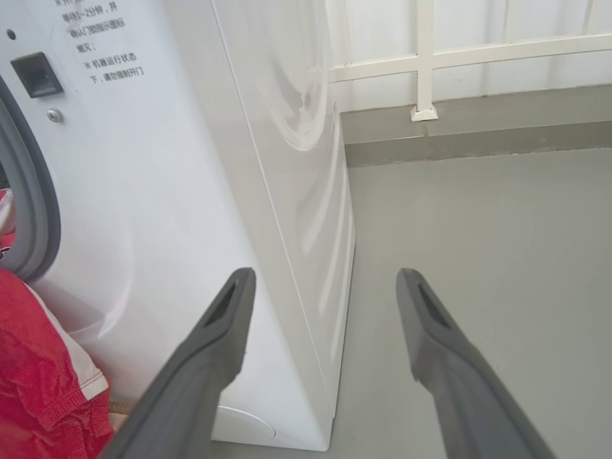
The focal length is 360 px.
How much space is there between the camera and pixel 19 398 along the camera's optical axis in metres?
0.343

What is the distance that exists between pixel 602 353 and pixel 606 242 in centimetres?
26.5

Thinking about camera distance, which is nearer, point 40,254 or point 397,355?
point 40,254

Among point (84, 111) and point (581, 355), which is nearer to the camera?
point (84, 111)

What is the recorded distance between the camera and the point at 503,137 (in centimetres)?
94.7

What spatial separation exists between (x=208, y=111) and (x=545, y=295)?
0.615m

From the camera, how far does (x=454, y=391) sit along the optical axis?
0.066 m

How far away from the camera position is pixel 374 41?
3.402ft

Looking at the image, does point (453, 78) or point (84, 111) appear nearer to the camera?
point (84, 111)

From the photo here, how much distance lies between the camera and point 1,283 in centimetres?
32.0

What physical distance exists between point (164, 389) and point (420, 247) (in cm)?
71.7

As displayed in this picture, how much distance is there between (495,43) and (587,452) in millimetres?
994

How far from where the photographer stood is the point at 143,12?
0.512ft

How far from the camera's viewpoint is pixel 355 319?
0.611 meters

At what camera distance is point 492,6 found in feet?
3.065

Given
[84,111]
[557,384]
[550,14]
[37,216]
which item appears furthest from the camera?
[550,14]

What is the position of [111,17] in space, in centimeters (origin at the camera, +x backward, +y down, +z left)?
(-15.9, -9.2, 8.5)

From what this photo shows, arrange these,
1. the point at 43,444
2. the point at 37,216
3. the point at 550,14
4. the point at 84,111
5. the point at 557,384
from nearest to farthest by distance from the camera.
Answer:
the point at 84,111, the point at 37,216, the point at 43,444, the point at 557,384, the point at 550,14

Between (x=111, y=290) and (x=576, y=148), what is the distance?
3.599 ft

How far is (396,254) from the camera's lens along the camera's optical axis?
28.69 inches

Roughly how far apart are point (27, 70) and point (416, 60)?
0.999 metres

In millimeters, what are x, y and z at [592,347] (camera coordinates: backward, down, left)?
(-482, 169, -413)

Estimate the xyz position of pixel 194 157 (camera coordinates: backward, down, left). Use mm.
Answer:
(-194, -38, 60)
